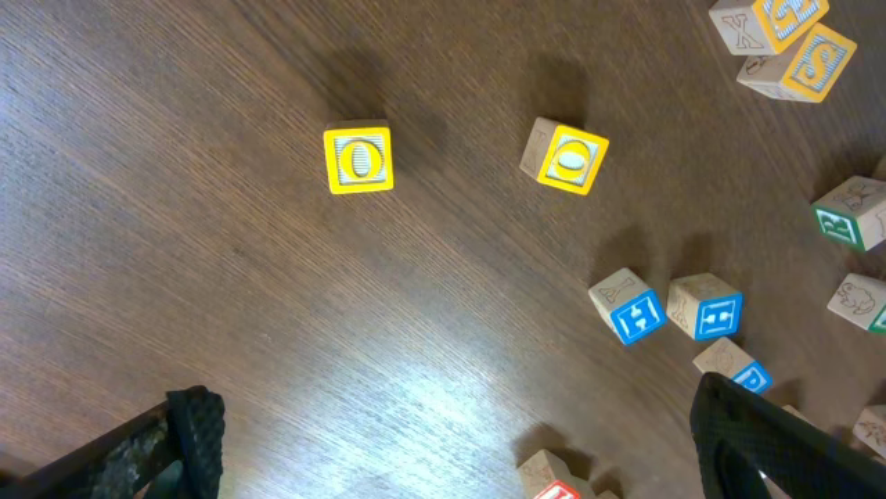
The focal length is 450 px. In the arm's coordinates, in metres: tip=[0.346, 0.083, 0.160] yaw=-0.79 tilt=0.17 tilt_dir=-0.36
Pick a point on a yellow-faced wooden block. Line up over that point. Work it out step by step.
Yellow-faced wooden block: at (355, 139)
Going straight down, the gripper lands at: (396, 196)
Offset right in the picture ≈ -0.019 m
Offset up in the picture ≈ 0.036 m
Picture right, in the arm's axes = (cos(yaw), sin(yaw)) = (cos(-0.79), sin(-0.79)) = (0.704, -0.710)
Picture up, in the arm's axes = (-sin(yaw), cos(yaw)) = (0.710, 0.704)
Move = offset right × picture right + offset up × picture up = -0.019 × (0.704, -0.710) + 0.036 × (0.710, 0.704) = (0.012, 0.039) m
New position = tip + move = (0.346, 0.083) + (0.012, 0.039) = (0.358, 0.122) m
Distance to move = √(0.012² + 0.039²) = 0.041 m
Lined up before moving (within 0.02 m)? 0.041 ≥ 0.02, so no
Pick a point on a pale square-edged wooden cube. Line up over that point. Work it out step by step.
Pale square-edged wooden cube: at (706, 302)
Going straight down, the gripper lands at: (396, 196)
Offset right in the picture ≈ 0.188 m
Offset up in the picture ≈ -0.065 m
Picture right, in the arm's axes = (cos(yaw), sin(yaw)) = (cos(-0.79), sin(-0.79)) = (0.704, -0.710)
Picture up, in the arm's axes = (-sin(yaw), cos(yaw)) = (0.710, 0.704)
Move = offset right × picture right + offset up × picture up = 0.188 × (0.704, -0.710) + (-0.065) × (0.710, 0.704) = (0.086, -0.179) m
New position = tip + move = (0.346, 0.083) + (0.086, -0.179) = (0.432, -0.096) m
Distance to move = √(0.086² + (-0.179)²) = 0.199 m
Lined up before moving (within 0.02 m)? 0.199 ≥ 0.02, so no
